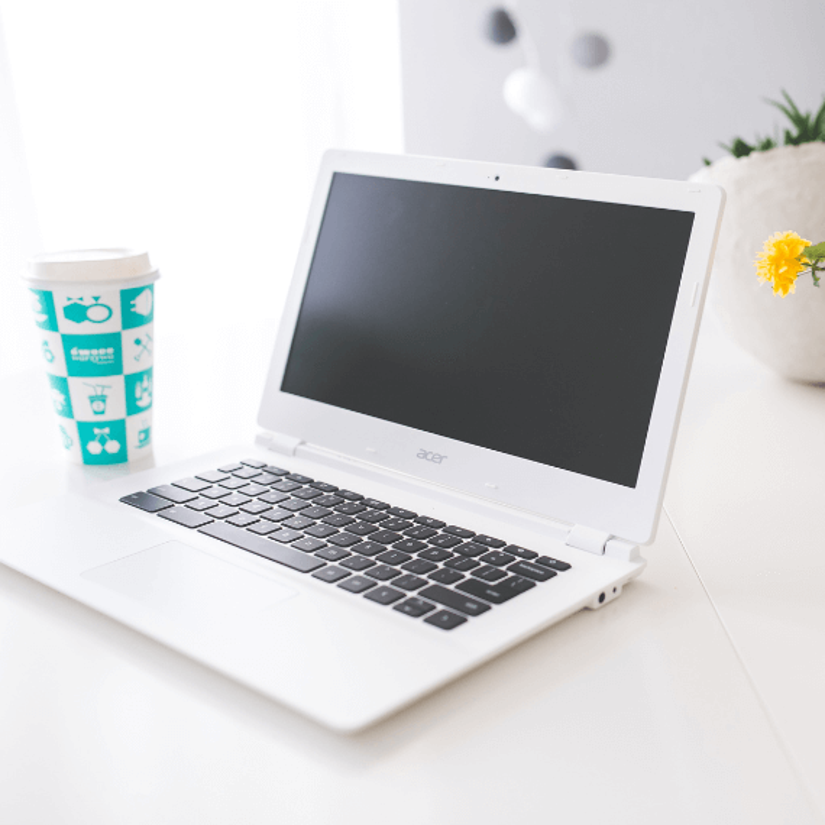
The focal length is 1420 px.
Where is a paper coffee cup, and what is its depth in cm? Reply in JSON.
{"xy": [97, 349], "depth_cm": 98.7}
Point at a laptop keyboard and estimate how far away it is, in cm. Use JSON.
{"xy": [350, 542], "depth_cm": 84.7}
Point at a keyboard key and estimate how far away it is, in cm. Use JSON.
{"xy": [262, 547], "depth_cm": 84.3}
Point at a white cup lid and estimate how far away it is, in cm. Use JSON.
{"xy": [90, 265], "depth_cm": 97.0}
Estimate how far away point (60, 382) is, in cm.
99.8
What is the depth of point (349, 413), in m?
0.986
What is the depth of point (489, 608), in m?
0.768
